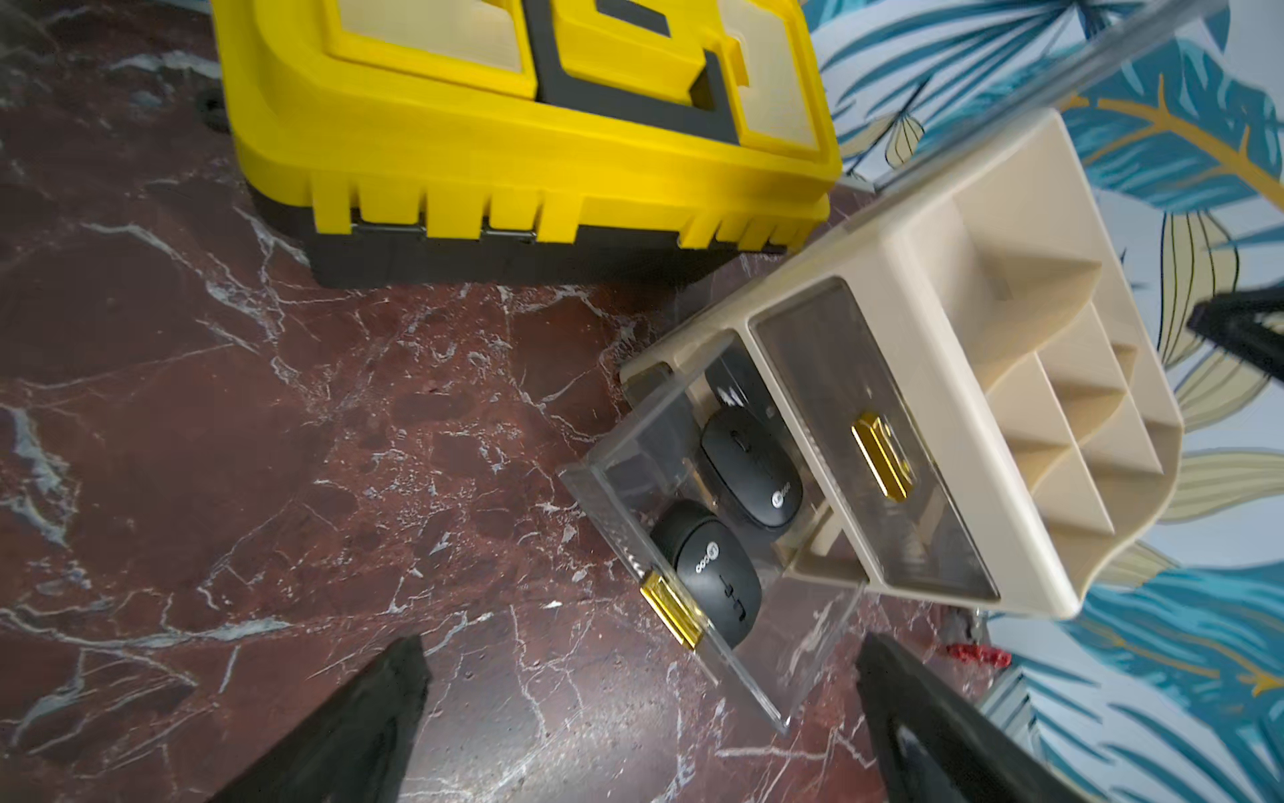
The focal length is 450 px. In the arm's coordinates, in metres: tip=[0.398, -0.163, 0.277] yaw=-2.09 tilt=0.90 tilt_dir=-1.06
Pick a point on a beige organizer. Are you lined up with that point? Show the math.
Beige organizer: at (972, 430)
Going straight down, the gripper lands at: (433, 570)
Offset right in the picture ≈ 0.178 m
Offset up in the picture ≈ 0.064 m
Picture right, in the arm's axes = (cos(yaw), sin(yaw)) = (cos(-2.09), sin(-2.09)) = (-0.496, -0.868)
Picture up, in the arm's axes = (-sin(yaw), cos(yaw)) = (0.868, -0.496)
Move = offset right × picture right + offset up × picture up = 0.178 × (-0.496, -0.868) + 0.064 × (0.868, -0.496) = (-0.033, -0.186) m
Goal = tip + move = (0.398, -0.163) + (-0.033, -0.186) = (0.365, -0.349) m
Distance to move = √((-0.033)² + (-0.186)²) = 0.189 m
Lined up (within 0.02 m)? 0.189 ≥ 0.02, so no
